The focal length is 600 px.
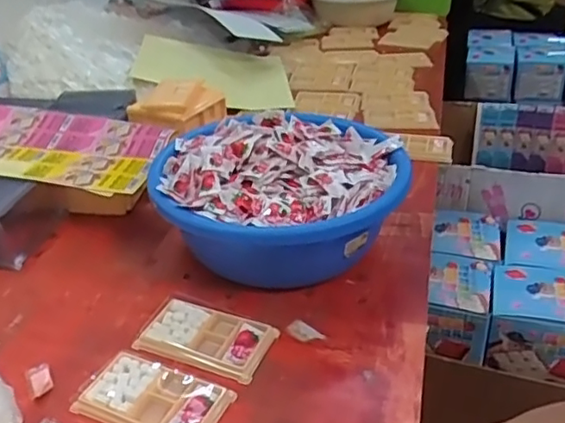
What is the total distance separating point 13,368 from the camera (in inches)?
24.78

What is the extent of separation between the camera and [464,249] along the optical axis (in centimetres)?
107.2

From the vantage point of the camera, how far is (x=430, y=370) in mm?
951

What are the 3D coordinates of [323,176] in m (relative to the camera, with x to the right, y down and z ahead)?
(0.050, -0.043, 0.727)

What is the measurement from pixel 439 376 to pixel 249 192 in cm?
46.6

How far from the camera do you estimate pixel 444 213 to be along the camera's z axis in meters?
1.155

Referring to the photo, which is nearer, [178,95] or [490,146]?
[178,95]

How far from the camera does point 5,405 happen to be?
21.26 inches

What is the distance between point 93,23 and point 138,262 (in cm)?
80.7

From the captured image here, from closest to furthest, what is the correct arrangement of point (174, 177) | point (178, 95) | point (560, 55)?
point (174, 177) < point (178, 95) < point (560, 55)

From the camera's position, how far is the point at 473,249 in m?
1.077

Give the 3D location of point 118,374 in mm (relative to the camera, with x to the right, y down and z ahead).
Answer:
(-165, 164, 607)

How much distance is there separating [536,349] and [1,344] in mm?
752

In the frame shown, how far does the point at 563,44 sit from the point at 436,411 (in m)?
1.619

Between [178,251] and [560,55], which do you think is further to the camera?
[560,55]

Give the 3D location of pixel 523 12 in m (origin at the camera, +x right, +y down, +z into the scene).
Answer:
(0.909, -0.753, 2.248)

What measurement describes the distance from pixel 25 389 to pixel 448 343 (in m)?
0.635

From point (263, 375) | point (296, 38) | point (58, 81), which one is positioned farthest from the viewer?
point (296, 38)

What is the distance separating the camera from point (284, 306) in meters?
0.697

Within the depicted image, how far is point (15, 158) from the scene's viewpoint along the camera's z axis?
0.867m

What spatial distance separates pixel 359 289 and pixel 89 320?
318 millimetres

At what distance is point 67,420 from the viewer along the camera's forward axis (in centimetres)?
57.3

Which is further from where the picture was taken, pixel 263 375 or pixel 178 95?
pixel 178 95
